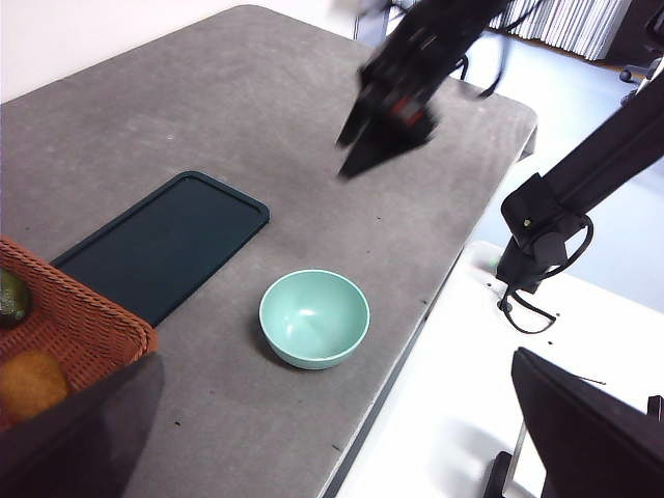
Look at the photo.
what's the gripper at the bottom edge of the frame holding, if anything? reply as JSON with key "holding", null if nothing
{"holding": null}

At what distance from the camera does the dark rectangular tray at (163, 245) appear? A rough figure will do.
62 cm

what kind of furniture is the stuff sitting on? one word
Table

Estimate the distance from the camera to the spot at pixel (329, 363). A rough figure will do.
49 cm

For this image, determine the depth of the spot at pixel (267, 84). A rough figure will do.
93 cm

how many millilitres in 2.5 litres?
2500 ml

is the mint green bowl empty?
Yes, it looks empty.

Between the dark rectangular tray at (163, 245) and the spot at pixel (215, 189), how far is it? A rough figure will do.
13 cm

